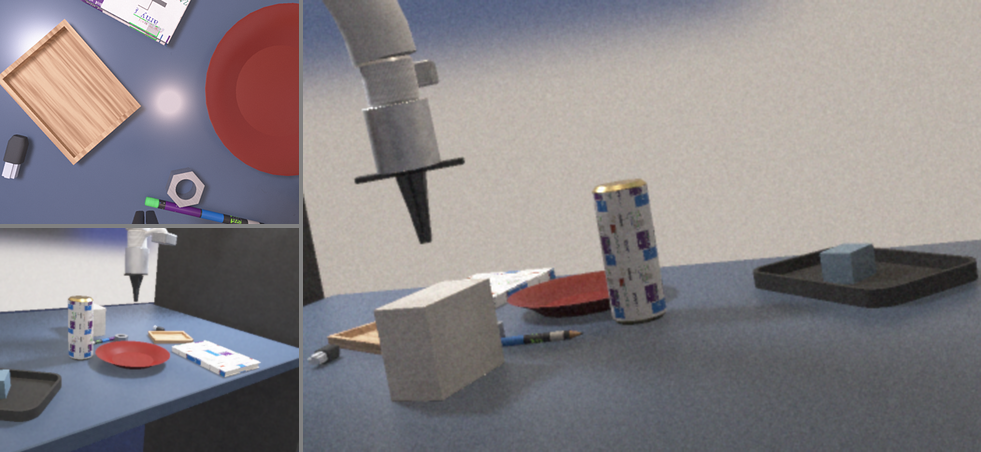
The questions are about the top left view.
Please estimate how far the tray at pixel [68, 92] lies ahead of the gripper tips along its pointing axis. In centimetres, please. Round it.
10 centimeters.
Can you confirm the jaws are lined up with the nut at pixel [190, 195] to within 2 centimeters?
Nope.
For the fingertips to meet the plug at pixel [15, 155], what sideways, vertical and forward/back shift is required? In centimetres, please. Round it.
12 centimeters left, 2 centimeters up, 9 centimeters forward.
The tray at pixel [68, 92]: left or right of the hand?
Left.
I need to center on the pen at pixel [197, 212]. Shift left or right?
Right.
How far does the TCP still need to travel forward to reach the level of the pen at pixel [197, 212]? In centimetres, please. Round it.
10 centimeters.
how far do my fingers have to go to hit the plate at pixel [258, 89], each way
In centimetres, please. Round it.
12 centimeters right, 8 centimeters up, 11 centimeters forward.
